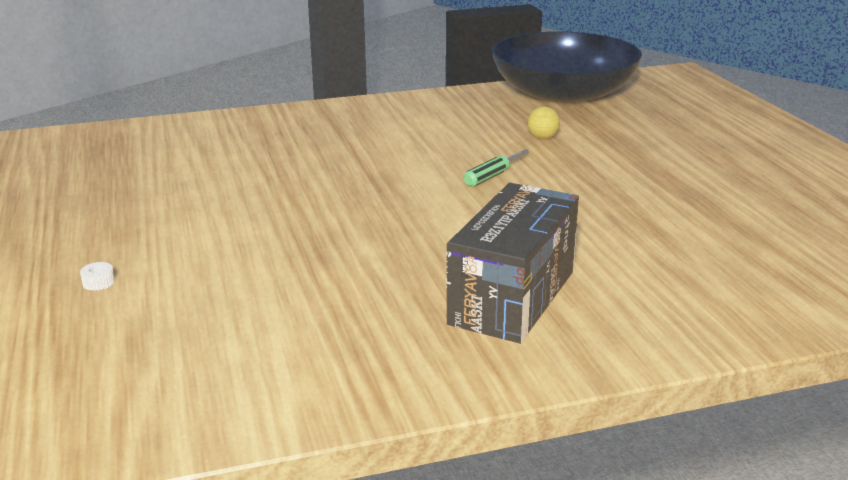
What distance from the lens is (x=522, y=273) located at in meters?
0.714

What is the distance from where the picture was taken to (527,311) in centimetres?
74.1

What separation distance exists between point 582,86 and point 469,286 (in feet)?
1.724

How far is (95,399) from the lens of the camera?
26.90 inches

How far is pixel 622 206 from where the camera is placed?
3.166 ft

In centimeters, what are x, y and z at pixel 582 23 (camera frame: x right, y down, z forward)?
(79.6, -108.8, 480.3)

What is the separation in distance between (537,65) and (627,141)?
0.260 metres

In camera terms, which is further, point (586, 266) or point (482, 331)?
point (586, 266)

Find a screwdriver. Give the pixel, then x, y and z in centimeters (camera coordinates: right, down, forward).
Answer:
(490,169), at (7.1, -7.5, 101.7)

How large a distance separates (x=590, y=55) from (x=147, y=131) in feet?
1.993

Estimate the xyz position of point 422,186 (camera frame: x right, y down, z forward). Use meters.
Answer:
(-0.002, -0.057, 1.012)

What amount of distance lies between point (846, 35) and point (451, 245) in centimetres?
375.0

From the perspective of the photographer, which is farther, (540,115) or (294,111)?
(294,111)

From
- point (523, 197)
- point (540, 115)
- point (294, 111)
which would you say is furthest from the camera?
point (294, 111)

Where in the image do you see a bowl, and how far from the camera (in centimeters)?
(566, 58), 134.4 centimeters

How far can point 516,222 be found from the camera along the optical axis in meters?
0.763

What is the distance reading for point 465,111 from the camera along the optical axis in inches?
48.04

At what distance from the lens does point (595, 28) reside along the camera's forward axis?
4761mm

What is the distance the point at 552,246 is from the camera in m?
0.768
